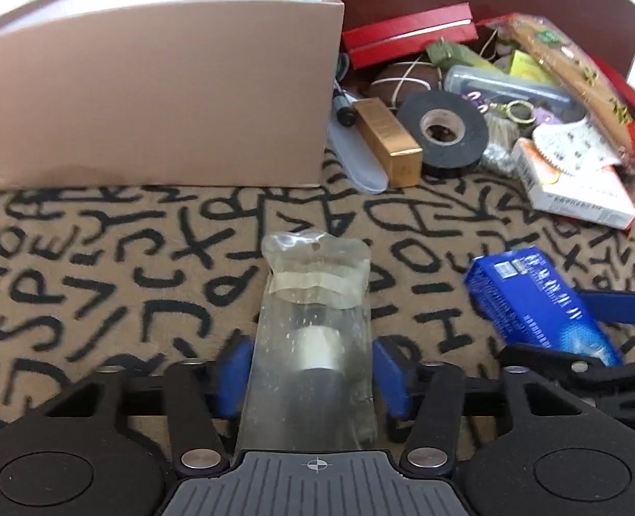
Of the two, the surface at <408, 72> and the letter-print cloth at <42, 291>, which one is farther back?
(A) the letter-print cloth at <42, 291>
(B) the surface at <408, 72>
(B)
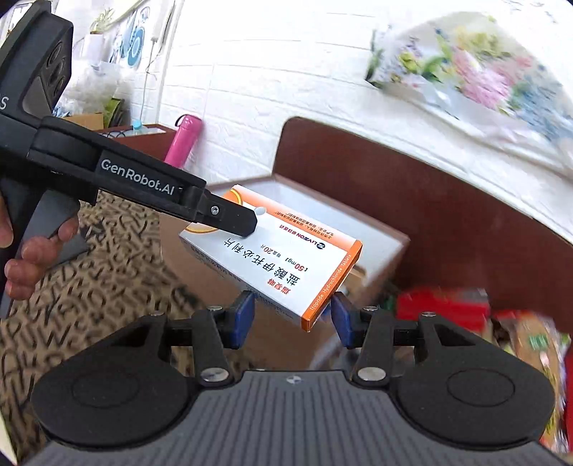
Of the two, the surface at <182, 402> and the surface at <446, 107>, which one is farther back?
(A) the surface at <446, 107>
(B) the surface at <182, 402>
(A)
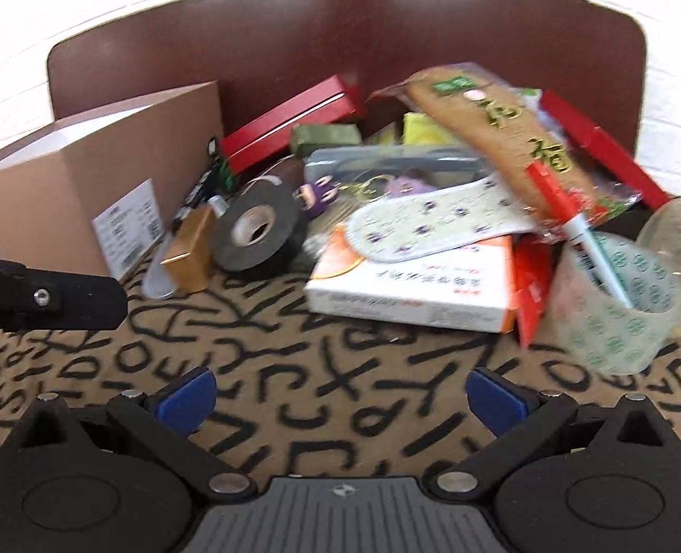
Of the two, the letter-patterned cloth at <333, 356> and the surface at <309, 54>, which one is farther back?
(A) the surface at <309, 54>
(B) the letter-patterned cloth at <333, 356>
(A)
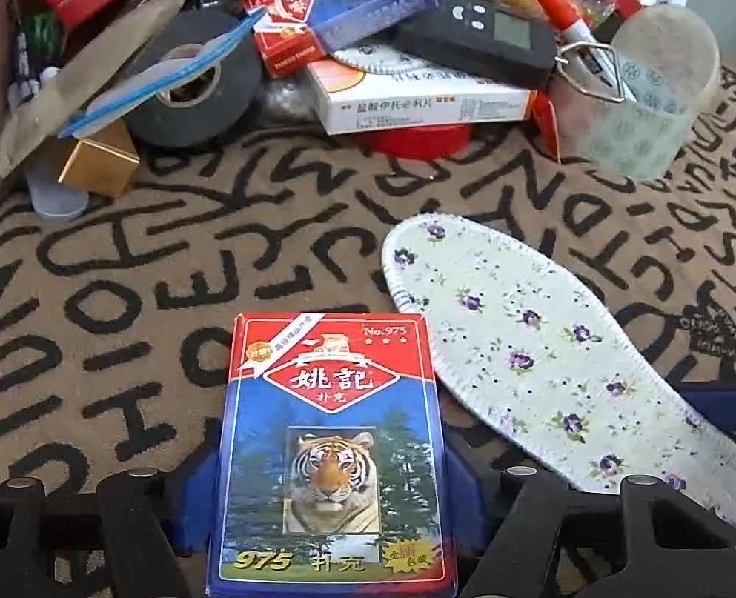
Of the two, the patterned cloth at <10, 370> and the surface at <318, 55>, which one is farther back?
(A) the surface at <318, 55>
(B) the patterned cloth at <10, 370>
(A)
